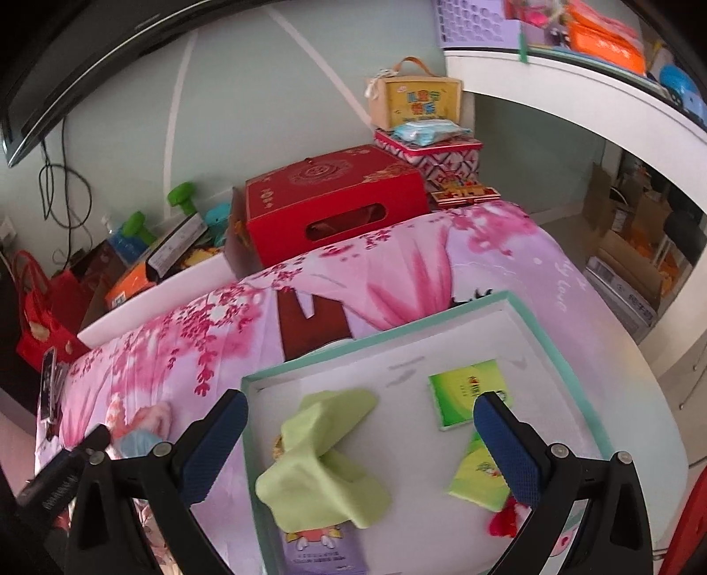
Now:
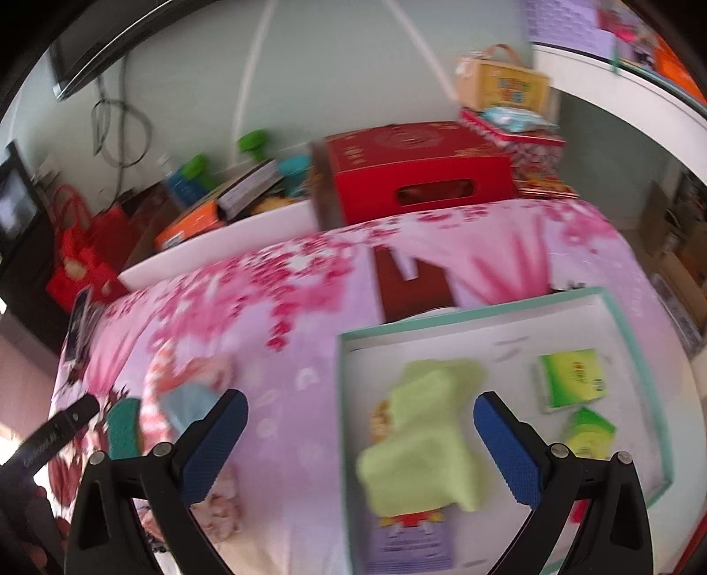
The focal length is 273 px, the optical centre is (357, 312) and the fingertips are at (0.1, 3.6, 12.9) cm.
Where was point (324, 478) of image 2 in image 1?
[244, 502]
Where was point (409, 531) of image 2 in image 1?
[313, 546]
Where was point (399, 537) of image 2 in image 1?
[306, 550]
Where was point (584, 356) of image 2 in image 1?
[481, 369]
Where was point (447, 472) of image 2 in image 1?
[327, 493]
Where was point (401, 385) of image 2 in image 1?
[290, 418]
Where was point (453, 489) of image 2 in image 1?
[340, 509]
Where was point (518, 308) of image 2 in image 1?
[412, 329]
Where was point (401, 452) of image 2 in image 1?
[282, 477]
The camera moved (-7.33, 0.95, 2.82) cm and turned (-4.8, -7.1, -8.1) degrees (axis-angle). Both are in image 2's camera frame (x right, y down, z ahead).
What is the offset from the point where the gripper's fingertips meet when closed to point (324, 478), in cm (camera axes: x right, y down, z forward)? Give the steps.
Match in image 1: (244, 502)
Lens distortion: too large to triangulate
Estimated depth ≈ 18.8 cm
Right of the camera ≈ -2.7 cm
Down from the camera ≈ 13.3 cm
From the fingertips = (right, down, depth) − fingertips = (-2.7, 13.3, 18.8) − (0.1, 3.6, 12.9) = (-2.8, 9.7, 5.9) cm
Would the fingertips close on that exact spot? no
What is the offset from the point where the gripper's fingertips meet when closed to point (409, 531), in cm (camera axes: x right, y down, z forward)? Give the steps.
Match in image 1: (313, 546)
Lens distortion: too large to triangulate
Estimated depth ≈ 13.9 cm
Right of the camera ≈ 3.5 cm
Down from the camera ≈ 15.0 cm
From the fingertips = (right, down, depth) − fingertips = (3.5, 15.0, 13.9) − (0.1, 3.6, 12.9) = (3.4, 11.4, 1.0) cm
Would the fingertips close on that exact spot? no
